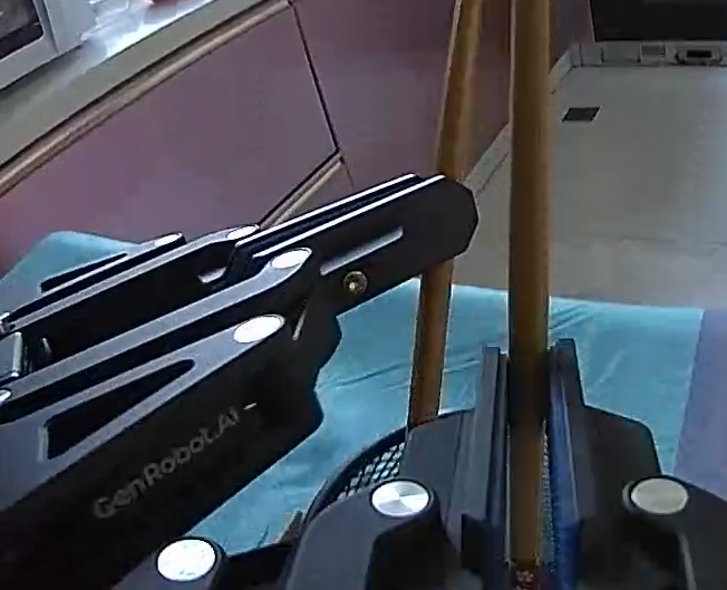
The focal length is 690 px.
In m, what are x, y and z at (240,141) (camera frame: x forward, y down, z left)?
(1.061, -0.236, 0.201)

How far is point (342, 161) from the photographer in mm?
1290

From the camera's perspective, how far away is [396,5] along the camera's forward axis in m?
1.367

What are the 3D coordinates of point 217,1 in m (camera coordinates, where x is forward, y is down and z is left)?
(0.968, -0.434, 0.240)

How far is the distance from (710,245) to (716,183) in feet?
0.855

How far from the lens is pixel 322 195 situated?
4.119 ft

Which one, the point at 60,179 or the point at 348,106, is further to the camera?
the point at 348,106

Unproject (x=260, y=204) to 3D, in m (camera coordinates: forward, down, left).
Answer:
(1.124, -0.145, 0.173)

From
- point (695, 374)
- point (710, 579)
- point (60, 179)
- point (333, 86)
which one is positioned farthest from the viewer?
point (333, 86)

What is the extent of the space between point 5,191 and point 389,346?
611 millimetres

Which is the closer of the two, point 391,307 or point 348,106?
point 391,307

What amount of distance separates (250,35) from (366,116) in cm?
36.1

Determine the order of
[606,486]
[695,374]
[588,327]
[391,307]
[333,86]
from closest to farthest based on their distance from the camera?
1. [606,486]
2. [695,374]
3. [588,327]
4. [391,307]
5. [333,86]

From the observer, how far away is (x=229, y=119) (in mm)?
1033

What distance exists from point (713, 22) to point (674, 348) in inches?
83.56

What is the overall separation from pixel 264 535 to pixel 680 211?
58.38 inches

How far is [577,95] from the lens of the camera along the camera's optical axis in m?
2.112

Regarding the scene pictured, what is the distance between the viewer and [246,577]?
0.077 m

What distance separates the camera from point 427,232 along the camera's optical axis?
135mm

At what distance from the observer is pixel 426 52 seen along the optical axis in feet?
4.932

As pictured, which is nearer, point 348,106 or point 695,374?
point 695,374

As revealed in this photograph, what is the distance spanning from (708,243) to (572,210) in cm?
36.6

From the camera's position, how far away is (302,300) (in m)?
0.120
